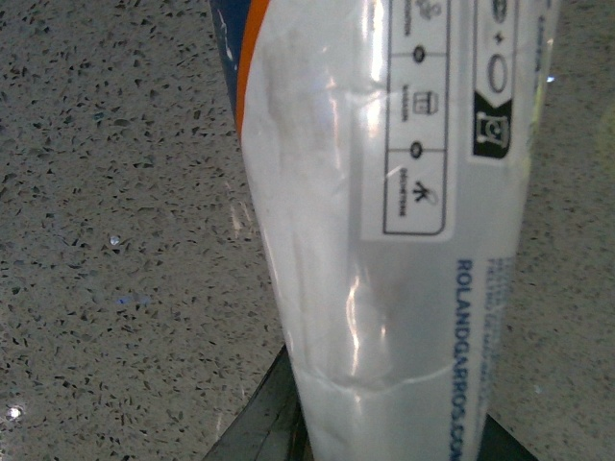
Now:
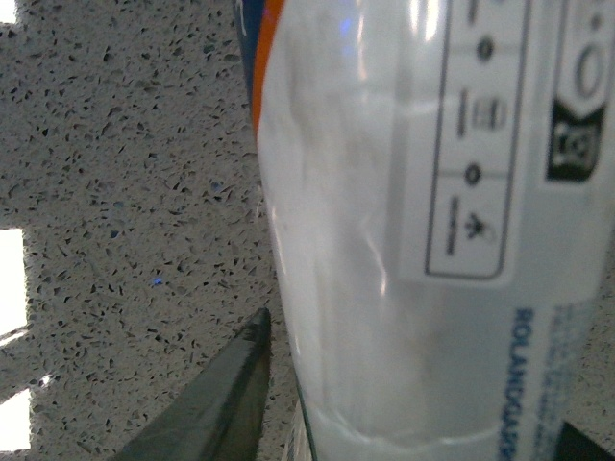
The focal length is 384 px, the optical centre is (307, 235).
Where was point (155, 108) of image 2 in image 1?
[48, 172]
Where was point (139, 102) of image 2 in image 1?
[32, 168]
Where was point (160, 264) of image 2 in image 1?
[62, 316]
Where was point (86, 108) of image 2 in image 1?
out of view
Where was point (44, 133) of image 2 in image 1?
out of view
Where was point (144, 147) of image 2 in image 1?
[39, 209]
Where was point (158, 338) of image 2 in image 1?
[63, 385]
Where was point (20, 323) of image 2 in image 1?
out of view
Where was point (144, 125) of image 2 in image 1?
[38, 189]
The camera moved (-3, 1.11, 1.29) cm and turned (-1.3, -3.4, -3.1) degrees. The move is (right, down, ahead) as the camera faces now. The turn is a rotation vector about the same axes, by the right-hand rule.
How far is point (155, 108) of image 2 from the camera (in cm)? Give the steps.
In image 1: (48, 172)
Lens distortion: small
Without the rotation = (48, 172) rotated by (1.3, 3.4, 3.1) degrees = (83, 153)
Disparity in x = 83 - 155 = -72 px
Pixels from centre = 83 - 307 = -224 px
Depth = (focal length · move right - pixels from centre · move ahead) / disparity = (384 · (-3) - (-224) · 1.29) / (-72) = (-1152 - (-288.96)) / (-72) = -863.04 / (-72) = 12.0 cm
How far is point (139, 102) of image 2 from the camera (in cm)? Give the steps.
In image 1: (32, 168)
Lens distortion: small
Without the rotation = (32, 168) rotated by (1.3, 3.4, 3.1) degrees = (68, 148)
Disparity in x = 68 - 139 = -71 px
Pixels from centre = 68 - 307 = -239 px
Depth = (focal length · move right - pixels from centre · move ahead) / disparity = (384 · (-3) - (-239) · 1.29) / (-71) = (-1152 - (-308.31)) / (-71) = -843.69 / (-71) = 11.9 cm
